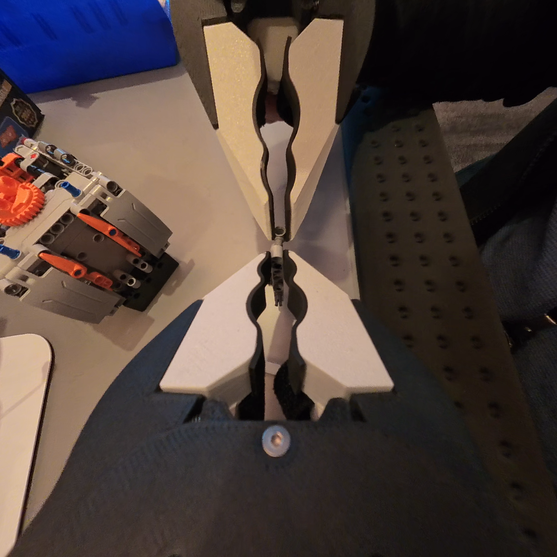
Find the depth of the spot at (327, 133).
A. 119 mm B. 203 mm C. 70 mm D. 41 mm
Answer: A
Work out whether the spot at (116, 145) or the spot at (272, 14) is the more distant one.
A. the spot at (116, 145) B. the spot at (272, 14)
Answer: A
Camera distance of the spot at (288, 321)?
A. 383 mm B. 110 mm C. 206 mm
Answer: C
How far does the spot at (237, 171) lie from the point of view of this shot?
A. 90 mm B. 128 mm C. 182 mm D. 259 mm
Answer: B
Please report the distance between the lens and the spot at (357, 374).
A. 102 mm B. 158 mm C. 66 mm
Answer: C
